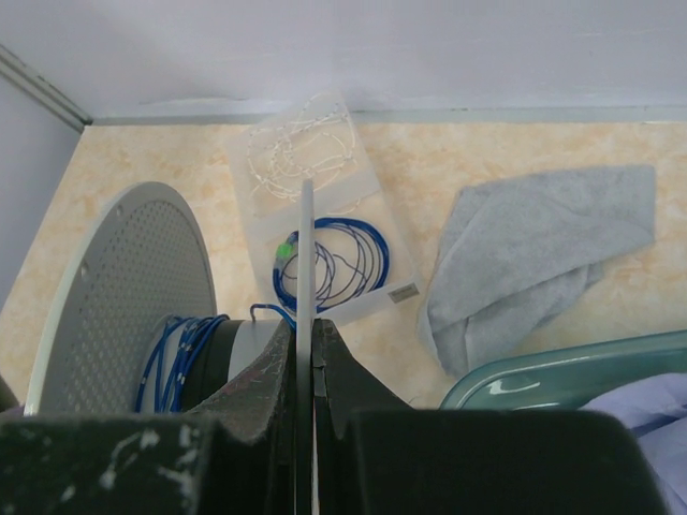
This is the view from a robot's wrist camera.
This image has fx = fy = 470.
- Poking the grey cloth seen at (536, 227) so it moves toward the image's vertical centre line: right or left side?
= right
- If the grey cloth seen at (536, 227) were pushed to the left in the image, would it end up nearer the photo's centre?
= yes
